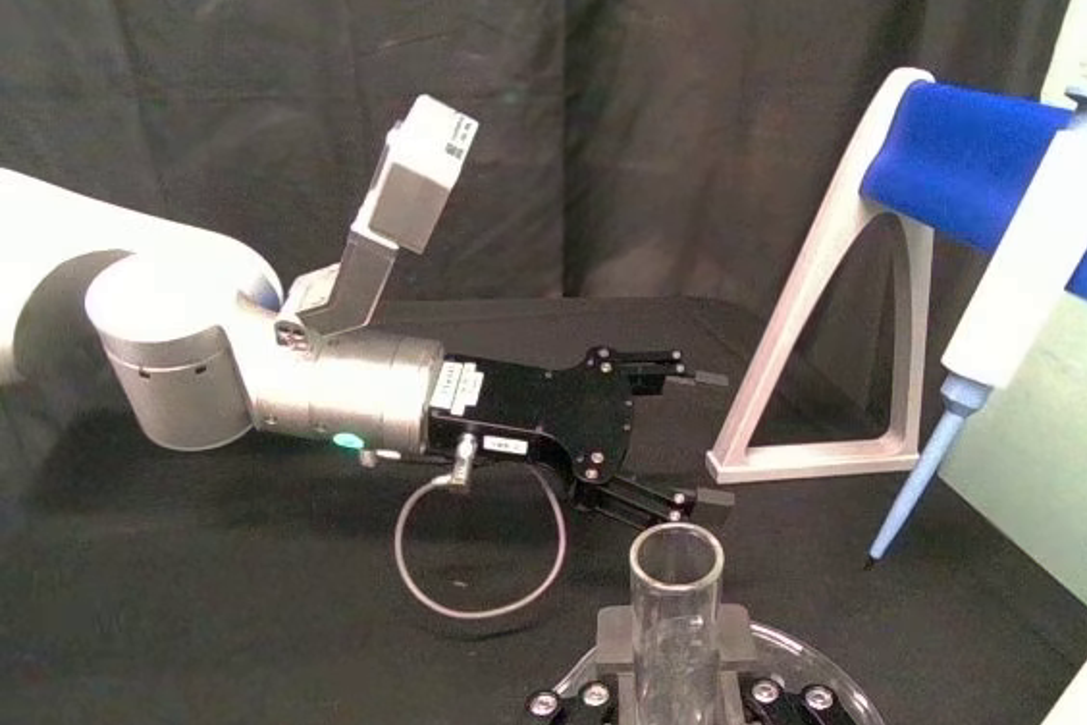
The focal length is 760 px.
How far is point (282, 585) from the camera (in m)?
0.41
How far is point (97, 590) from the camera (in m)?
0.39
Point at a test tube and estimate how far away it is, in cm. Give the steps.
Location: (675, 558)
Opposite edges: (635, 653), (717, 653)
Size in pixels = 717 - 635 = 82 px
Real size ≈ 1.5 cm
Distance from the camera = focal length · real size / size in pixels = 760 · 1.5 / 82 = 13.9 cm
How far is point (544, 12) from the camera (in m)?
0.68
